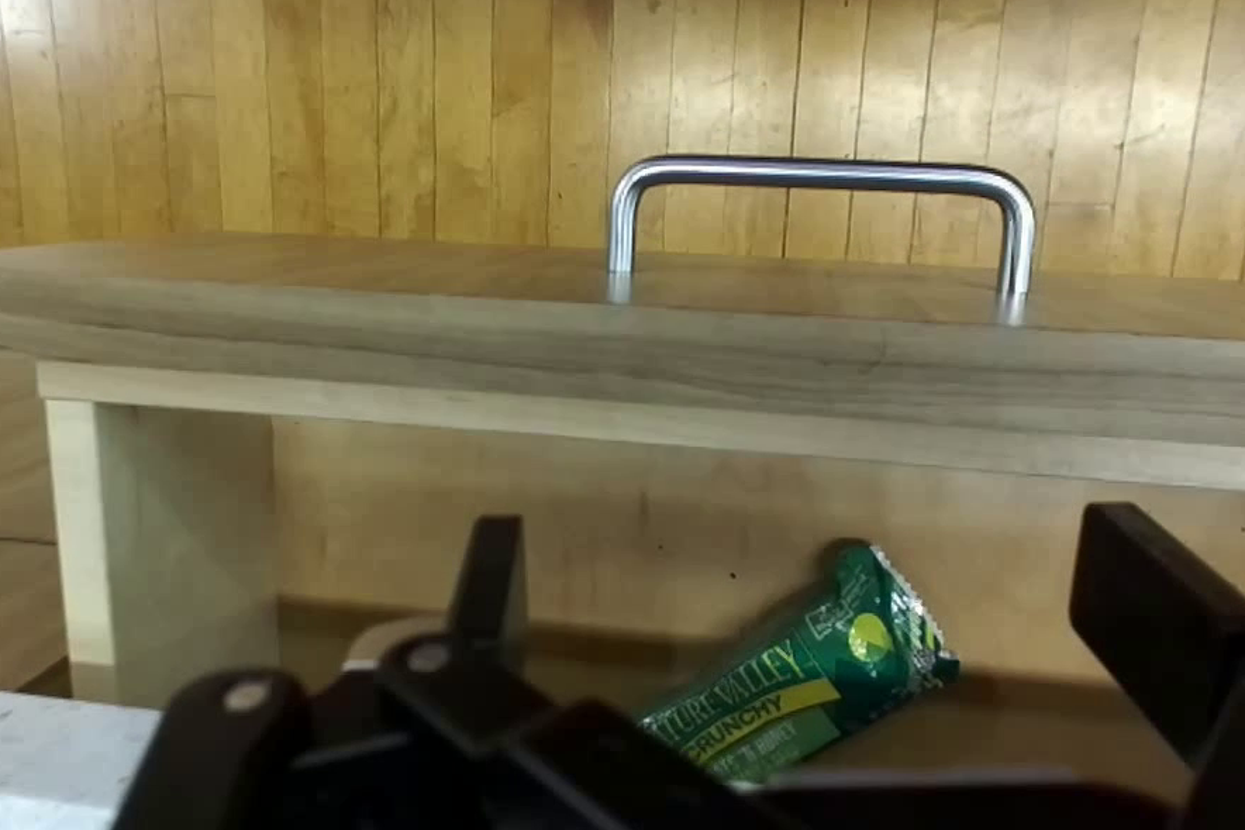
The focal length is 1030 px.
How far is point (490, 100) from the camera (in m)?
0.914
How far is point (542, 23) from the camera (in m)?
0.893
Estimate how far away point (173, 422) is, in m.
0.289
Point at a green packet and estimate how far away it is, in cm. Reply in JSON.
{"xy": [845, 655], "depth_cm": 29.6}
